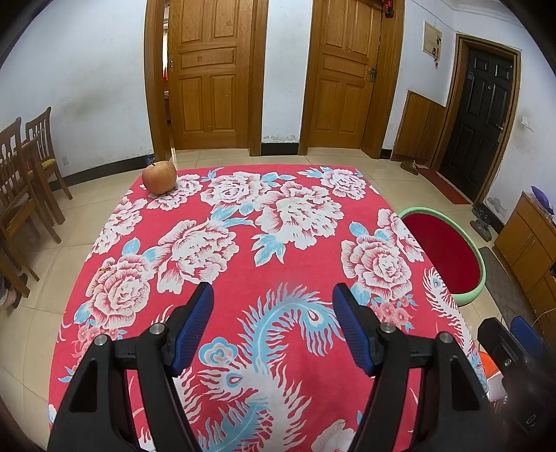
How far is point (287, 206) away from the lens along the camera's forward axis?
0.362 m

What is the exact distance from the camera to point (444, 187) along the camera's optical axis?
1851 mm

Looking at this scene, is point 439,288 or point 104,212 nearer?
point 439,288

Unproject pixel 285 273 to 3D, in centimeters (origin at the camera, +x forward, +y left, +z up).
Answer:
(25.8, -1.2, -5.3)

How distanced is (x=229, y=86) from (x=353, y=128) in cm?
141.2

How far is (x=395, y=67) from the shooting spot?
1.408 meters

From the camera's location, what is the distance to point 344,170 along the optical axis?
496mm

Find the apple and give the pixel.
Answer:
(159,177)

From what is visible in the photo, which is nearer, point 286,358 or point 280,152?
point 286,358

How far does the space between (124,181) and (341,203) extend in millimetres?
1874

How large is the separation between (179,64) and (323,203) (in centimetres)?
201.3

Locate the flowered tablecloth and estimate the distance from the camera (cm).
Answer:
(278, 243), 29.7 cm

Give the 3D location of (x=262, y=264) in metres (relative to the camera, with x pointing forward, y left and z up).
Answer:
(0.267, 0.017, -0.043)

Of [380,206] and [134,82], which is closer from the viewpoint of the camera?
[380,206]

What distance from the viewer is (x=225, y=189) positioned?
1.295 ft

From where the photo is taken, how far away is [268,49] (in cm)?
123.4

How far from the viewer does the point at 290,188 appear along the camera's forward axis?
1.345 ft

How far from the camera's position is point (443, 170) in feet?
6.937

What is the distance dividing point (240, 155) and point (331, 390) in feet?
6.362
